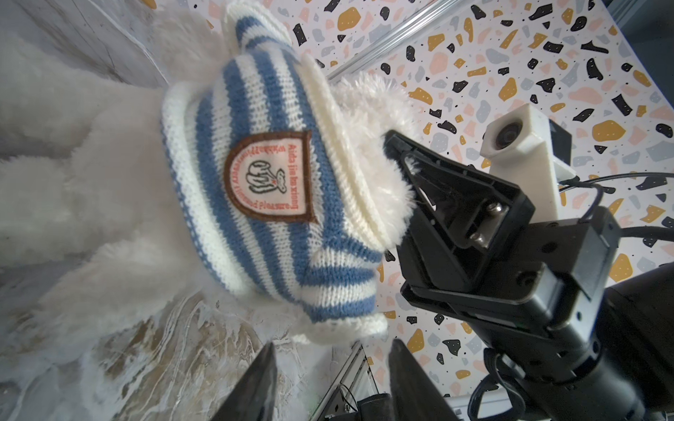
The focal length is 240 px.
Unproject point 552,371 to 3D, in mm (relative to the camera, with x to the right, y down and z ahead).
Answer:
(115, 80, 127)

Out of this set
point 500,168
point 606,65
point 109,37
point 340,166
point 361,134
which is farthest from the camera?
point 606,65

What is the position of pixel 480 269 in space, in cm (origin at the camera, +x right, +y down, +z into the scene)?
(6.8, 2.6, 11.4)

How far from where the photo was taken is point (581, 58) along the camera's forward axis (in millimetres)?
671

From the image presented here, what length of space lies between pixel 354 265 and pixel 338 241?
0.012 metres

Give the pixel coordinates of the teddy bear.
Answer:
(89, 181)

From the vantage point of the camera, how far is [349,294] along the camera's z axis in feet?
0.303

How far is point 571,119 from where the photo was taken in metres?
0.663

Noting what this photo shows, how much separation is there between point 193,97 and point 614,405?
9.95 inches

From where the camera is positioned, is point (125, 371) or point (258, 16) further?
point (125, 371)

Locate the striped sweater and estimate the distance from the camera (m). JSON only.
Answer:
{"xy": [254, 163], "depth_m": 0.087}

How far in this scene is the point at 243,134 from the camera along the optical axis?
8.8 centimetres

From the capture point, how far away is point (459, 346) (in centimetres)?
64.5

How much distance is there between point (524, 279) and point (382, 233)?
0.062 m

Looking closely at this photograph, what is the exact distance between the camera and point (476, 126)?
711 mm

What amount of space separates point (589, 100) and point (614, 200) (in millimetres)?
250

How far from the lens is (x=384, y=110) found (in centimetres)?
12.5

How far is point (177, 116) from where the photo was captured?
0.292ft

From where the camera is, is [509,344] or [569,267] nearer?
[569,267]
